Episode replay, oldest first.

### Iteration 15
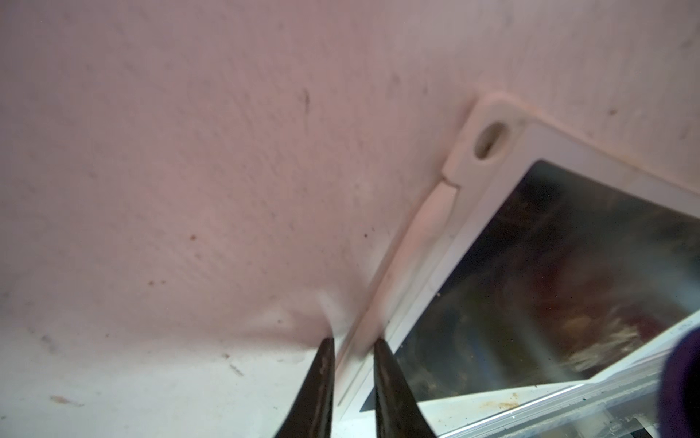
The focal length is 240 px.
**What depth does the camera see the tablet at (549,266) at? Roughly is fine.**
~9 cm

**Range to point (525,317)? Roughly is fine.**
~11 cm

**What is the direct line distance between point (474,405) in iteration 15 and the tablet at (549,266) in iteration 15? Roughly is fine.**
~15 cm


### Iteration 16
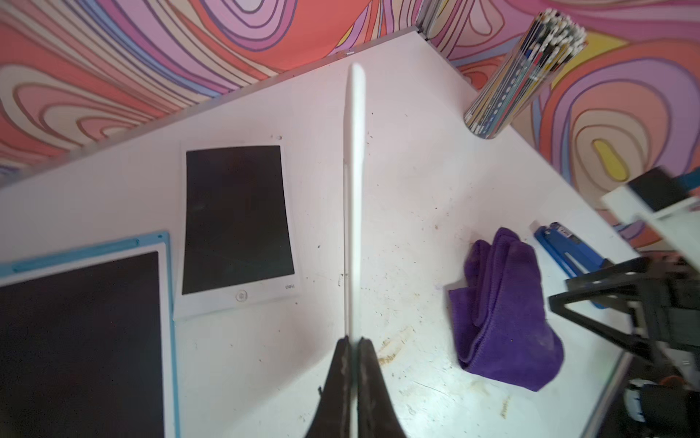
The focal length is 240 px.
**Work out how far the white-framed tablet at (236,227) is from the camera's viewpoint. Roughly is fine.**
~35 cm

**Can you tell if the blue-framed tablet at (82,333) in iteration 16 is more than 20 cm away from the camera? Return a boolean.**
true

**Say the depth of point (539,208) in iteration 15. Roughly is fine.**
~7 cm

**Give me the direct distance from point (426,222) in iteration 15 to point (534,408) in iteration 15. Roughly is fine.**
~28 cm

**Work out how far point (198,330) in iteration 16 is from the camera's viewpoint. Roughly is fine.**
~30 cm

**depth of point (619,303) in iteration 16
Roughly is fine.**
~25 cm

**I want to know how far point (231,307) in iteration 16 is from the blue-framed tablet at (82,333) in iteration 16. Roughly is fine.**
~15 cm

